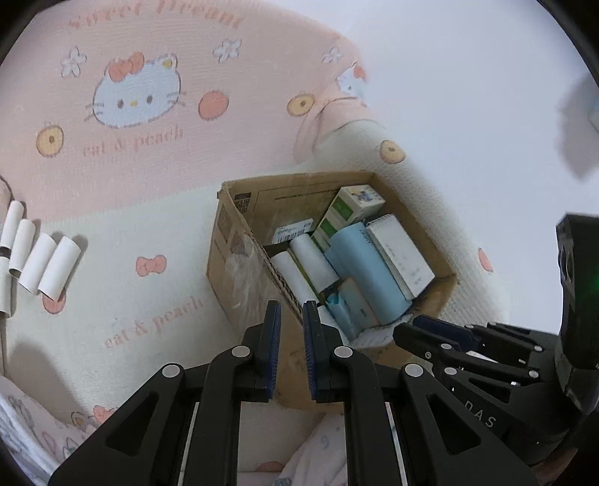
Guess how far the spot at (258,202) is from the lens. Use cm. Looks like 26.2cm.
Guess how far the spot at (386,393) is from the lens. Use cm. Looks like 6.2cm.
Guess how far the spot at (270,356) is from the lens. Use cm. Looks like 7.6cm.
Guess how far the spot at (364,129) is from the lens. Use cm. Looks like 41.0cm.
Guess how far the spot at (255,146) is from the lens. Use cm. Looks like 49.8cm.
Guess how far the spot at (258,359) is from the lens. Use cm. Looks like 7.4cm.
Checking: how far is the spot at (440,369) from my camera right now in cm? Roughly 8.5cm from the viewpoint.
